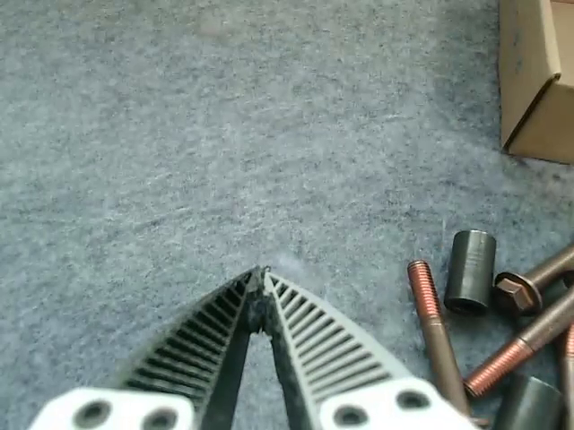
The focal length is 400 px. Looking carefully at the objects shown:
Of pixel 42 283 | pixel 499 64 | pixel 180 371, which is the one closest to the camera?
pixel 180 371

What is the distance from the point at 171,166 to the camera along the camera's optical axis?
8.72 inches

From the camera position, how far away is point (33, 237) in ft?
0.662

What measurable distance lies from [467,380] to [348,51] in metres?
0.205

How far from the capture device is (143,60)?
0.880ft

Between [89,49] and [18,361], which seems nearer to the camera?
[18,361]

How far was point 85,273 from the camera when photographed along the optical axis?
0.191 metres

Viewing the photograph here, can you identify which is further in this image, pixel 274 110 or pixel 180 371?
pixel 274 110

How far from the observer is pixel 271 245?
0.637 feet

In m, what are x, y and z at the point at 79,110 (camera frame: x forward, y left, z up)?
(0.246, 0.126, 0.063)

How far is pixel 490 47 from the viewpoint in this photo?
26.3 centimetres

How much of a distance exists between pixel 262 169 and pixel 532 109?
0.442ft

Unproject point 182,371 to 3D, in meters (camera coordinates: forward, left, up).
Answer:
(0.087, 0.022, -0.034)

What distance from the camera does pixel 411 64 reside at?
25.7 cm

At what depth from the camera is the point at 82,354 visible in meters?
0.172

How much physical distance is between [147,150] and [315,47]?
12.9 cm

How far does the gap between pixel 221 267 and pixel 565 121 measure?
0.172 metres

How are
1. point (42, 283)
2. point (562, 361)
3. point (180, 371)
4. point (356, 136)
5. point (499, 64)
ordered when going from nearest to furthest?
point (180, 371), point (562, 361), point (42, 283), point (356, 136), point (499, 64)

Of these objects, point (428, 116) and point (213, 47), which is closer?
point (428, 116)

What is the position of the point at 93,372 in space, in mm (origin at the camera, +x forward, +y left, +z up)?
(167, 80, -65)

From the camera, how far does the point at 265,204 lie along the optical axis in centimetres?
20.6

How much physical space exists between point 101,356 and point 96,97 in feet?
0.527

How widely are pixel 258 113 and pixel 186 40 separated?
0.285 ft
